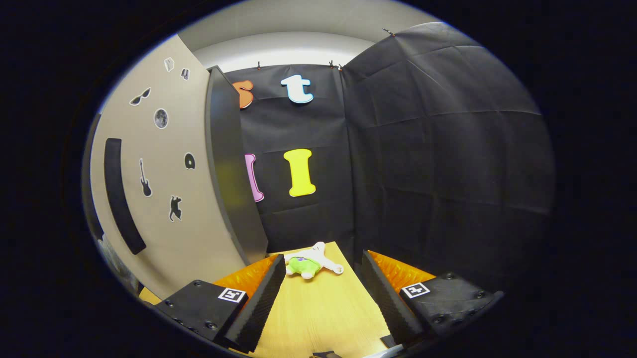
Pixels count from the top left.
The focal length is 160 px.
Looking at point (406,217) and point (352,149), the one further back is point (352,149).
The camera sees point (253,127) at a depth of 78.7cm.
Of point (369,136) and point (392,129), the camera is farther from point (369,136).
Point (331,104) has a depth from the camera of 88.9cm.
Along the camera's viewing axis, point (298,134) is 86.5cm out.
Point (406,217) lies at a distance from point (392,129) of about 47.3cm.
